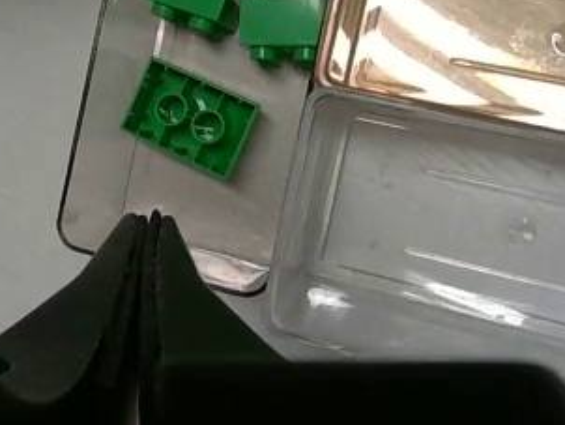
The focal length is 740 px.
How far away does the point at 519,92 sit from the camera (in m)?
0.28

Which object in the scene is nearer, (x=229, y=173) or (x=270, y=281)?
(x=270, y=281)

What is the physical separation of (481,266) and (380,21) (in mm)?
101

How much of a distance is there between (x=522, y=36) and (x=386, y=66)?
1.98 inches

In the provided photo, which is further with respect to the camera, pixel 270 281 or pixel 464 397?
pixel 270 281

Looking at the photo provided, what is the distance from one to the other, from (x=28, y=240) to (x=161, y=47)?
10.4cm

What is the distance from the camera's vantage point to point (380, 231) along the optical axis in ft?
0.97

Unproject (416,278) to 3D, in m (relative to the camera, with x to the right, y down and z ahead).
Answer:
(0.050, 0.025, 0.294)

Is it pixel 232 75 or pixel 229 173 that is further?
pixel 232 75

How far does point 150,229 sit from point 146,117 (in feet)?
0.52

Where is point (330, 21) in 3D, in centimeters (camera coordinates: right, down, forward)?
(1.5, -6.0, 22.9)

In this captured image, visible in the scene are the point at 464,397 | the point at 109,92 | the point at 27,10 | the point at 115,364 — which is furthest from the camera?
the point at 27,10

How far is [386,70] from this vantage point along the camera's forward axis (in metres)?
0.29

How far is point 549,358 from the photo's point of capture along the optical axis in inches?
11.38

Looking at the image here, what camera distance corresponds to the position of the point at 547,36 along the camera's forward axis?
0.921 feet

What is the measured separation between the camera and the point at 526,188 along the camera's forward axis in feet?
0.94

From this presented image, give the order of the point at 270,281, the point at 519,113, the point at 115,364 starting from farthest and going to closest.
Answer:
the point at 519,113 → the point at 270,281 → the point at 115,364

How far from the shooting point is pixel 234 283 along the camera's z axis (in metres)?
0.30

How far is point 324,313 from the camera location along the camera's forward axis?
0.29m

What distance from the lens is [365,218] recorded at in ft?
0.97

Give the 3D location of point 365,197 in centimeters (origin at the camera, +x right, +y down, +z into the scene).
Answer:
(3.2, -0.6, 29.4)

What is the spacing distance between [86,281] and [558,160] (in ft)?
0.74

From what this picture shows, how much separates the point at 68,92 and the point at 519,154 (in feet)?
0.60
